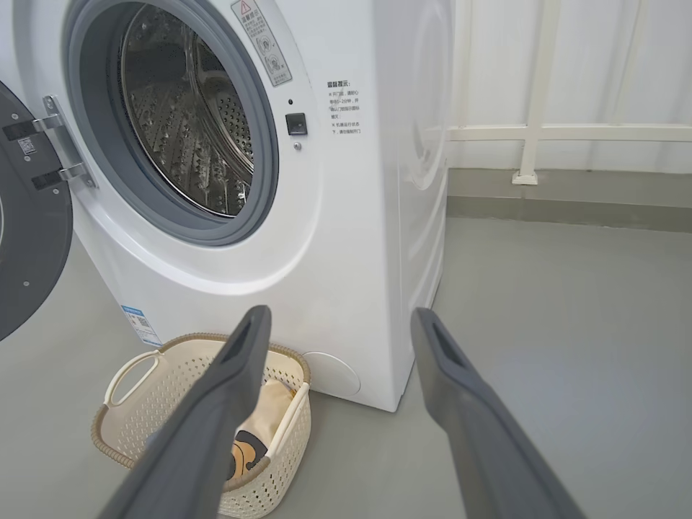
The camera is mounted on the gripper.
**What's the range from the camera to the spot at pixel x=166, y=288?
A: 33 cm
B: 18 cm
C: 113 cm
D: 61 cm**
D

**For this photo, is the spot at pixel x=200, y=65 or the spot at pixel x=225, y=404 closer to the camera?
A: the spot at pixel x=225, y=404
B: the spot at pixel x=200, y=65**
A

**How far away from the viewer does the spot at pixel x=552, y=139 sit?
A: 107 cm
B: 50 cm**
A

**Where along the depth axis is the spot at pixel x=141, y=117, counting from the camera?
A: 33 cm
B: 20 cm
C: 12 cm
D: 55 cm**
D

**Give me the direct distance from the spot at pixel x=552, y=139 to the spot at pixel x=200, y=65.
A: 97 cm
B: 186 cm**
A

